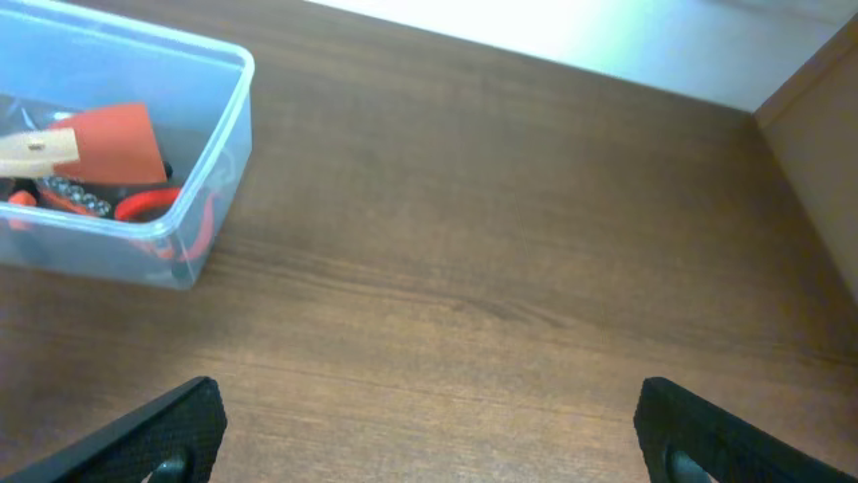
Quick one: lateral offset from the jaws to the container at [87, 59]?
28.2 cm left to line up with the container at [87, 59].

How far must the jaws travel forward to reach the level of the container at [87, 59]?
The container at [87, 59]: 31.3 cm.

Vertical offset of the container at [87, 59] w.r.t. gripper axis, tool frame.
Looks like 5.9 cm up.

